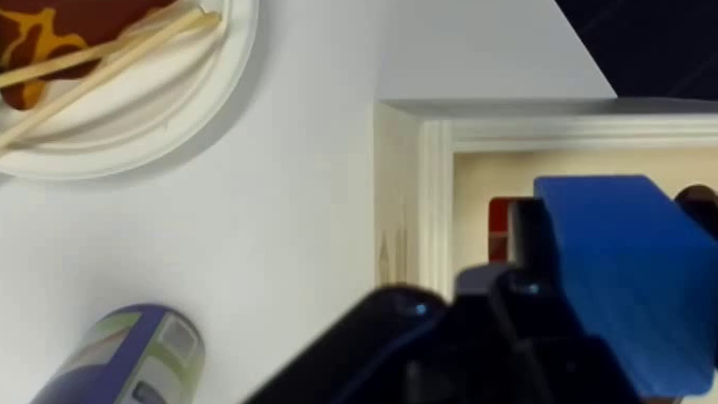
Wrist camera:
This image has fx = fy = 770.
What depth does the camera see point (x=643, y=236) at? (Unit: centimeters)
14 centimeters
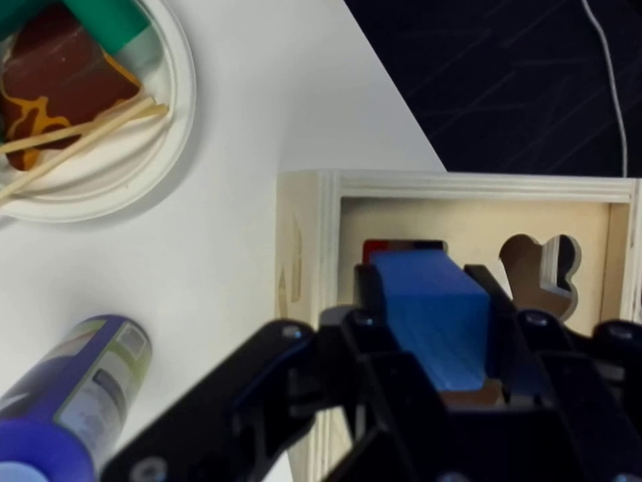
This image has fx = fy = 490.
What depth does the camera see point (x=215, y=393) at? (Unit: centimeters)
10 centimeters
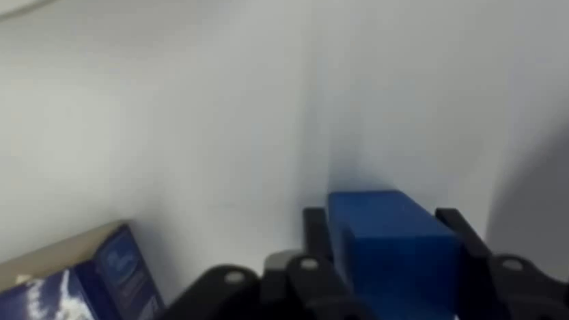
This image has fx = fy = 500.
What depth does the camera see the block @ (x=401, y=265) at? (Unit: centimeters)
14 centimeters
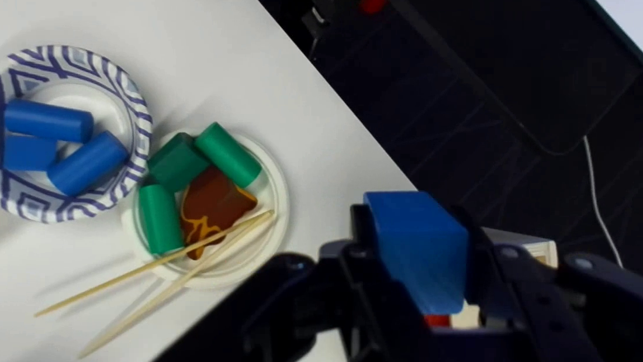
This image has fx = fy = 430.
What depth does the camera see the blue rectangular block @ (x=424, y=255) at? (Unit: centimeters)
14 centimeters
